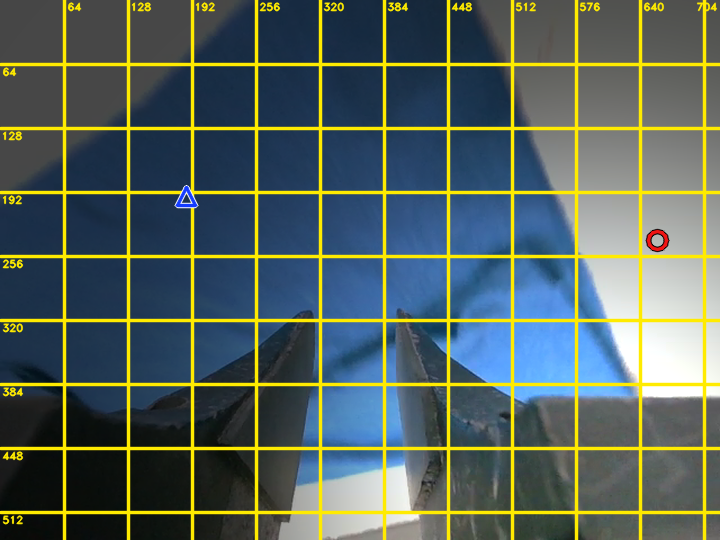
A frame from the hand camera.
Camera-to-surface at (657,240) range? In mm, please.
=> 201
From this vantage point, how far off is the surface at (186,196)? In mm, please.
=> 219
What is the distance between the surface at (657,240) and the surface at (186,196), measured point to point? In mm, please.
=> 225
